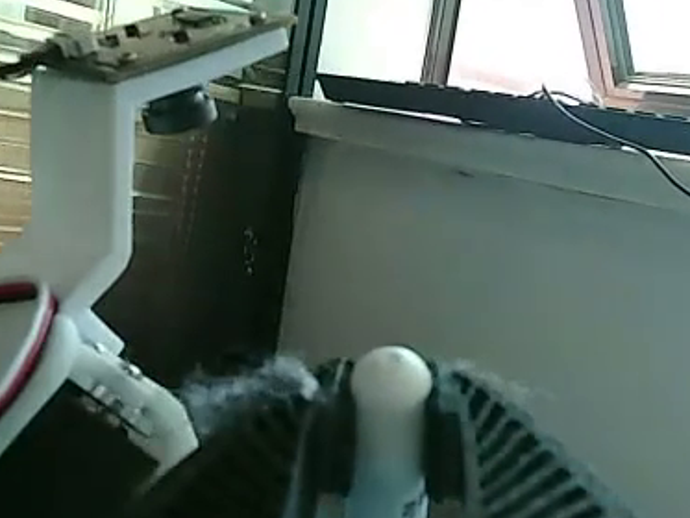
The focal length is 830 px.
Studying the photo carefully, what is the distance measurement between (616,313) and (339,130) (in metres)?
0.294

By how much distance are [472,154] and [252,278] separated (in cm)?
30.4

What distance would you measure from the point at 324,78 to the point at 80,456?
572 mm

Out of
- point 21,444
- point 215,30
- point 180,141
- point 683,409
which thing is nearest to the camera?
point 21,444

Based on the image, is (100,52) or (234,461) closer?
(234,461)

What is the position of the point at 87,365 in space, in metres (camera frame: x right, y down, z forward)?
(-0.042, 0.017, 0.144)

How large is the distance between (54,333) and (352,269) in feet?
1.992

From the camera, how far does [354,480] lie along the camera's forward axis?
12.2 cm

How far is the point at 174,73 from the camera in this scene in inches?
6.02

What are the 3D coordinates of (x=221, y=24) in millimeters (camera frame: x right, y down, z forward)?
(-24, -45, 163)

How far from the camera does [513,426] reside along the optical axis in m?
0.109

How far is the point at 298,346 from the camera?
809 mm

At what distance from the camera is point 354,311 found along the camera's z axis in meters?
0.745

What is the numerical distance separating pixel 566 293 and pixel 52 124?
0.457 metres

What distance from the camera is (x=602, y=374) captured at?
0.544 m

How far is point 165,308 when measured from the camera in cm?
78.6

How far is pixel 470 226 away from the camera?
633 mm

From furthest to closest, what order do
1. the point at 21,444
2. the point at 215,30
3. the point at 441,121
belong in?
the point at 441,121
the point at 215,30
the point at 21,444

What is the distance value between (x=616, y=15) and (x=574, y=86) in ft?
0.330

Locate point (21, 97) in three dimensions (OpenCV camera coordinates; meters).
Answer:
(-0.252, -0.128, 0.684)

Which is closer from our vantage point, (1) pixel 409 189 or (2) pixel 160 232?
(1) pixel 409 189

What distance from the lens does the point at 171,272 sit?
2.565 feet

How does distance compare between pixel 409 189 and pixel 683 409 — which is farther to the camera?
pixel 409 189
